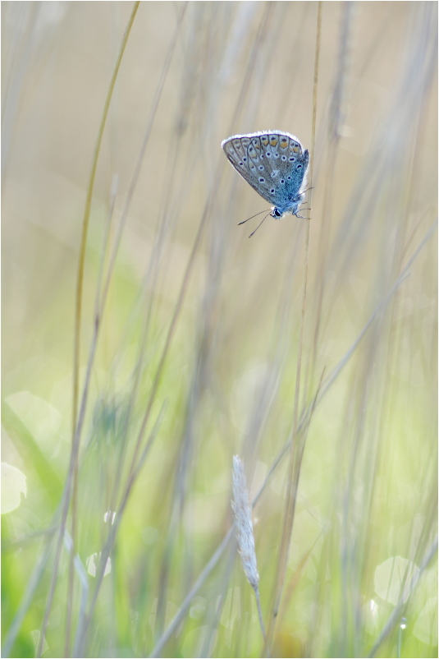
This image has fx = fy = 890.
is the camera less than 20 inches away from the butterfly
Return JSON. -> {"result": true}
is the camera less than 4 inches away from the spot at x=204, y=338
Return JSON. -> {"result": false}
is the camera less than 3 inches away from the dry straw seen at x=244, y=529
Return JSON. -> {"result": false}
is the camera less than 4.2 inches away from the spot at x=400, y=107
Return JSON. -> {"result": false}
is the camera less than 10 inches away from the spot at x=359, y=527
Return JSON. -> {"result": true}
is the camera less than 10 inches away from the spot at x=210, y=314
Return JSON. -> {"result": true}
The dry straw seen at x=244, y=529 from the butterfly seen at x=271, y=168, distance in inches? Return JSON. -> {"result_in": 2.8}
